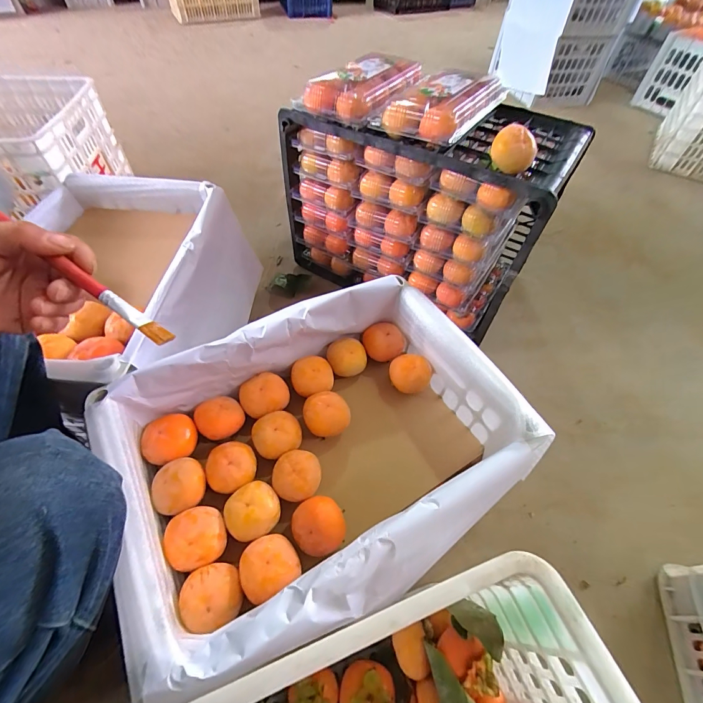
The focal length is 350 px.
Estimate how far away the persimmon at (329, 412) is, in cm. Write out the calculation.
Edge pixels: (302, 414), (351, 414)
Actual span ~ 6.6 cm
Span in pixels = 351 - 302 = 49 px
Distance from the camera = focal length * actual span / span in pixels = 350 * 6.6 / 49 = 47.1 cm
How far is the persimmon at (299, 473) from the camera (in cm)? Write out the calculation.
Edge pixels: (296, 449), (296, 503)
Actual span ~ 6.6 cm
Span in pixels = 503 - 449 = 54 px
Distance from the camera = focal length * actual span / span in pixels = 350 * 6.6 / 54 = 42.8 cm
